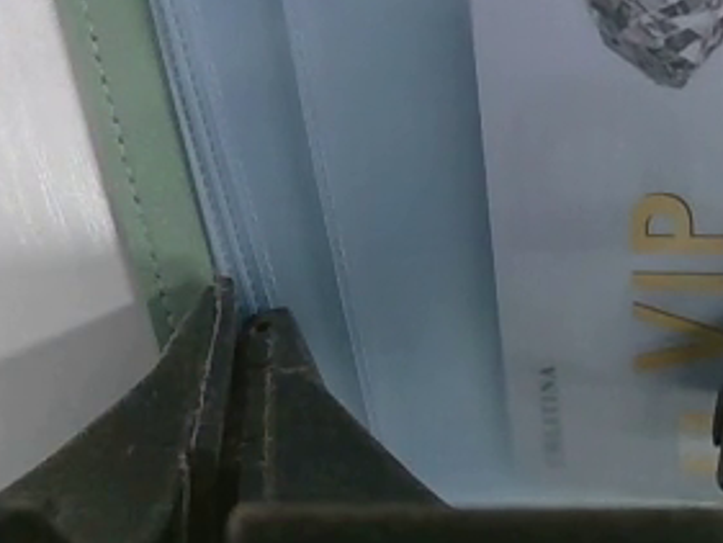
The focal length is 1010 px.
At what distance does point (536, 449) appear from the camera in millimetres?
161

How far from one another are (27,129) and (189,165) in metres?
0.02

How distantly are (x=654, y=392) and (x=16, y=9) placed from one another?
4.08 inches

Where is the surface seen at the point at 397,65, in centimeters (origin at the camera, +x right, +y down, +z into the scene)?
(0.5, -2.9, 14.1)

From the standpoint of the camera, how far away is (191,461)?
88 millimetres

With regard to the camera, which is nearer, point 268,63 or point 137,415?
point 137,415

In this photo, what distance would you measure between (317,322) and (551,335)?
0.113 feet

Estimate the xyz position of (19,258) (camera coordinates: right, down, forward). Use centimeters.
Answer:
(-4.8, -0.2, 13.9)

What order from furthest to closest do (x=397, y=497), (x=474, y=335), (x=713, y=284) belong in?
(x=474, y=335)
(x=713, y=284)
(x=397, y=497)

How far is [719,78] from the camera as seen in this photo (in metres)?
0.12

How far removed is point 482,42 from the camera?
13.3cm

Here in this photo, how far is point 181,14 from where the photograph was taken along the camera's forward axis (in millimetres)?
136

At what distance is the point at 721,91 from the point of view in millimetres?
123

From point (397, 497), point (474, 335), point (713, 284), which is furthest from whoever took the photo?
point (474, 335)

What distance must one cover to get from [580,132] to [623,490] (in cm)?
5.9

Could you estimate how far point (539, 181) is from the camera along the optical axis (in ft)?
0.45

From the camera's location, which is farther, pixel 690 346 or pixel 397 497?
pixel 690 346

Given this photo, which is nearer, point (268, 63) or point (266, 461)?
point (266, 461)

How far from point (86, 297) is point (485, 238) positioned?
0.06 metres

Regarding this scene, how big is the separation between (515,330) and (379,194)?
0.094 feet

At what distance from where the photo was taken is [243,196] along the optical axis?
145 millimetres

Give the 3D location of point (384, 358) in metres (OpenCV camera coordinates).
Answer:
(0.003, 0.013, 0.156)

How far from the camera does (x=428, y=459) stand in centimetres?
16.3
